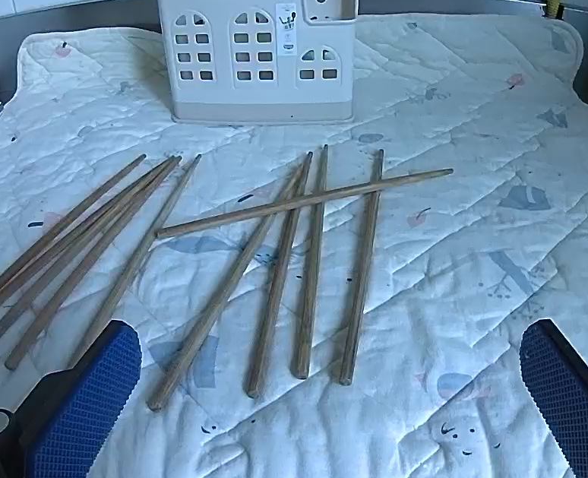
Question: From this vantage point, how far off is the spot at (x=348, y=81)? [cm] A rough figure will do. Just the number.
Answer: 44

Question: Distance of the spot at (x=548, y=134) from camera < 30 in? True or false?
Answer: true

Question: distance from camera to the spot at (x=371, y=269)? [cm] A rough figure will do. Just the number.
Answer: 30

